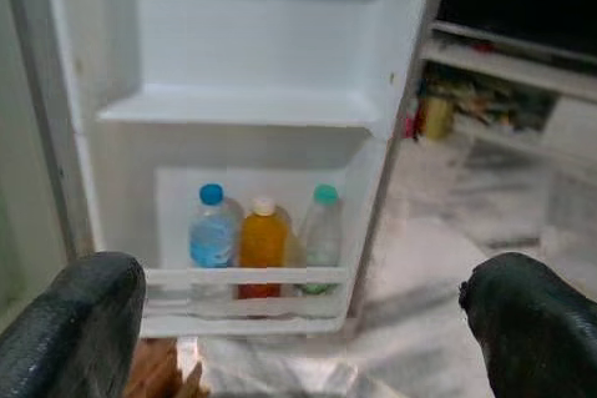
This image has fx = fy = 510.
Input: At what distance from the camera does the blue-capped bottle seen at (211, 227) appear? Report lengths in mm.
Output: 656
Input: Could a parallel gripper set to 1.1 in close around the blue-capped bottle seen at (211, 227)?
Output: no
